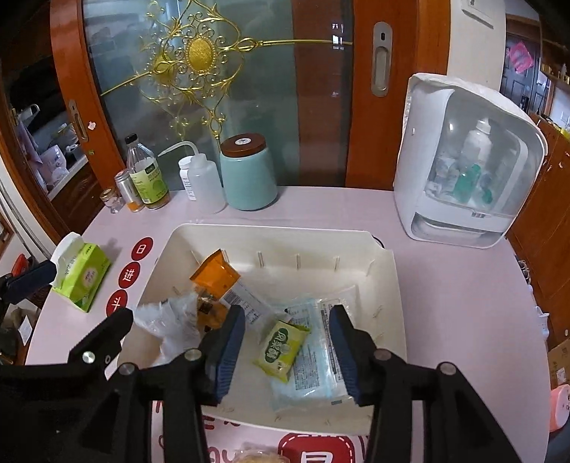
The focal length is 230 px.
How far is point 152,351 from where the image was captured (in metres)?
0.242

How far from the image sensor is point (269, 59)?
36.4 cm

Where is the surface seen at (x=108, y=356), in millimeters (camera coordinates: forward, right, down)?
(79, -91, 61)

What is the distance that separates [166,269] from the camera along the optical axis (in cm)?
29.9

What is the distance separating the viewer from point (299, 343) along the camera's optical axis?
0.797ft

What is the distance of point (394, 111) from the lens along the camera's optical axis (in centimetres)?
39.2

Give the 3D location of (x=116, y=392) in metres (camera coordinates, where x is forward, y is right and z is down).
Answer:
(0.049, -0.059, 0.054)

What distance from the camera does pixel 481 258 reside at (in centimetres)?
35.0

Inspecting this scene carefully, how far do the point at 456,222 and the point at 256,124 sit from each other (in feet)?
1.469

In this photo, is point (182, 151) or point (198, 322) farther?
point (182, 151)

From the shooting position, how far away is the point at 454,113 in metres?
0.232

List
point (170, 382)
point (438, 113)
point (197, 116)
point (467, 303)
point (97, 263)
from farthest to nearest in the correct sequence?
1. point (197, 116)
2. point (97, 263)
3. point (467, 303)
4. point (438, 113)
5. point (170, 382)

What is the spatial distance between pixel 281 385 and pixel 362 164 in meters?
0.472

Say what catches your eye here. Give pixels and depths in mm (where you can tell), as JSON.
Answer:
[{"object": "glossy orange packet", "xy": [214, 277], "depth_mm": 271}, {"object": "cream plastic bin", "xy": [383, 292], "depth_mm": 277}, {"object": "small green pouch", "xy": [281, 345], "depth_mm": 244}, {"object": "flat pale-blue pack", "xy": [316, 368], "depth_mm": 230}, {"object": "green tissue pack", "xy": [84, 277]}, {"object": "pink printed tablecloth", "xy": [455, 292], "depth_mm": 309}]

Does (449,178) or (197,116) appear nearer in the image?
(449,178)

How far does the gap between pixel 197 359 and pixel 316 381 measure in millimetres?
201

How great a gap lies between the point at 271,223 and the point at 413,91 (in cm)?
36.6

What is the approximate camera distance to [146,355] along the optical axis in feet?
0.748
